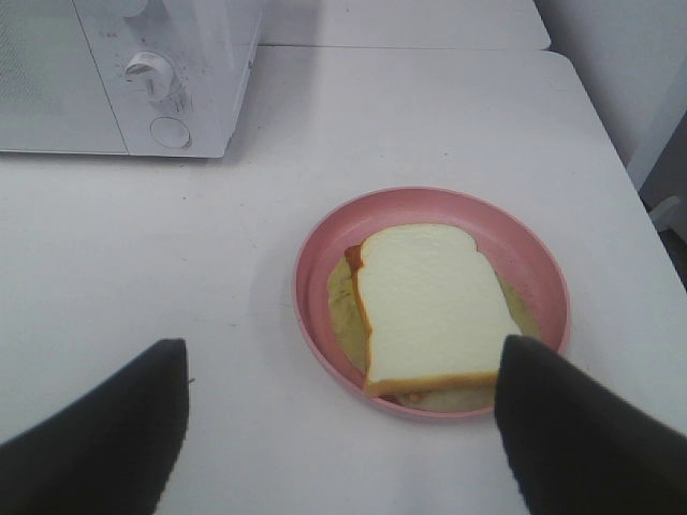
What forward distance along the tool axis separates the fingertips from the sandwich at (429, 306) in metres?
It's 0.224 metres.
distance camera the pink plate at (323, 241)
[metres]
Maybe 0.445 metres.
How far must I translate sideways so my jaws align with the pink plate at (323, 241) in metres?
0.010 metres to the left, more or less.
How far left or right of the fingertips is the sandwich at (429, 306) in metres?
Roughly 0.064 metres to the right for the sandwich at (429, 306).
